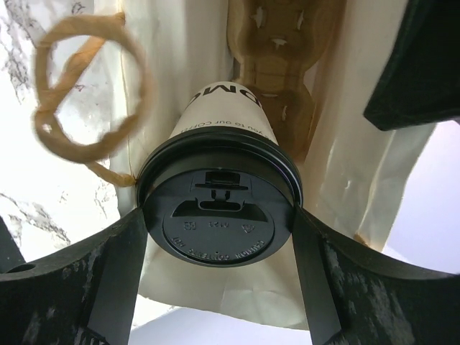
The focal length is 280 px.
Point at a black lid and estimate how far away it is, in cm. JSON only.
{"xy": [219, 190], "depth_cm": 12.9}
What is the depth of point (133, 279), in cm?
11.7
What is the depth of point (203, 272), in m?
0.18
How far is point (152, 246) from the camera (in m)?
0.18
